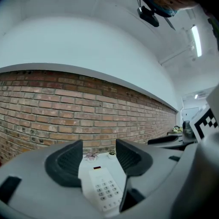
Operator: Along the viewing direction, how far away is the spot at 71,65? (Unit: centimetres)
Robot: Close to 34.9 cm.
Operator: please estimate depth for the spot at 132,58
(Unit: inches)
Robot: Maybe 28.2 in.
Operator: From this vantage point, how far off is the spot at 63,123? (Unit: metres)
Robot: Close to 0.406 m.
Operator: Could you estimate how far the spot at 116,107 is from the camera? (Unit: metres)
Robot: Depth: 0.657 m.
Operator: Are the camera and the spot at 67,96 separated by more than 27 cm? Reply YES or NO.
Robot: YES.
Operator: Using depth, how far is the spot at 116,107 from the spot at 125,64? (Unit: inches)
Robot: About 18.7 in apart.
